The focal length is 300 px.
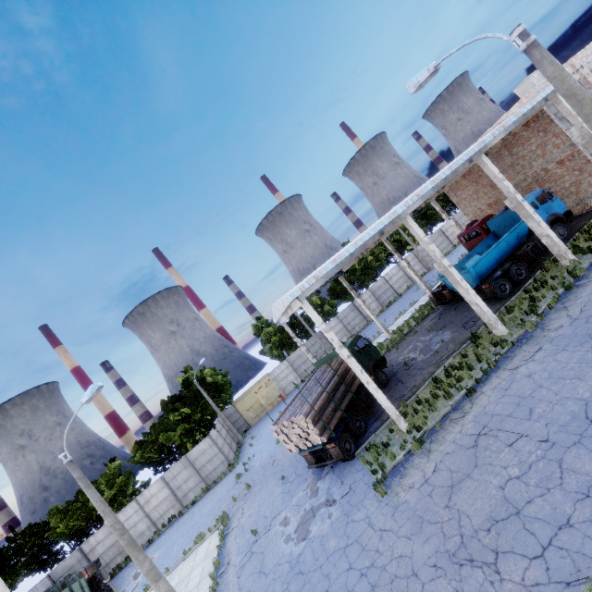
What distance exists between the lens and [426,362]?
720 inches

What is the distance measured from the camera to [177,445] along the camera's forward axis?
3225 centimetres

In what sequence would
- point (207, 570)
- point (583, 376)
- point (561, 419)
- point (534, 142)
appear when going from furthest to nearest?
point (534, 142), point (207, 570), point (583, 376), point (561, 419)

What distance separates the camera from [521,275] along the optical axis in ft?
60.7

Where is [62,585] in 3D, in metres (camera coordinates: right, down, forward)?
(-17.68, 21.88, 22.41)

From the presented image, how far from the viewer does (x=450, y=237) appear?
45094 millimetres

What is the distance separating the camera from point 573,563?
5.96 meters

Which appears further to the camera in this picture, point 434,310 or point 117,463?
point 117,463

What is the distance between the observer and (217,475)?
27453 millimetres

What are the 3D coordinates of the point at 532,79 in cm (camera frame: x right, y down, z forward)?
(2005, -1840, 2511)

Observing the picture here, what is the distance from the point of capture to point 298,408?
1557 cm

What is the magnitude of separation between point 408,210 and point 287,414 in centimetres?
1240

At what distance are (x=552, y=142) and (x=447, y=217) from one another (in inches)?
427

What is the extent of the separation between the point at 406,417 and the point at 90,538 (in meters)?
30.7

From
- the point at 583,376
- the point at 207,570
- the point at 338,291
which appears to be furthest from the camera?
the point at 338,291

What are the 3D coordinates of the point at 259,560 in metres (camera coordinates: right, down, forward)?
(-1.63, 11.78, 13.20)

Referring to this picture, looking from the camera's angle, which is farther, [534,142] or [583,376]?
[534,142]

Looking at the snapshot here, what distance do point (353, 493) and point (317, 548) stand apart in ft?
7.87

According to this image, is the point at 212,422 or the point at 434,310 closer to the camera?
the point at 434,310

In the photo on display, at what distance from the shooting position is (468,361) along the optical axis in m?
15.1

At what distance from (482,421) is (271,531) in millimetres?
11185

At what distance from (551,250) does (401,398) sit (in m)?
11.7

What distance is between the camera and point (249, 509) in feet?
59.7
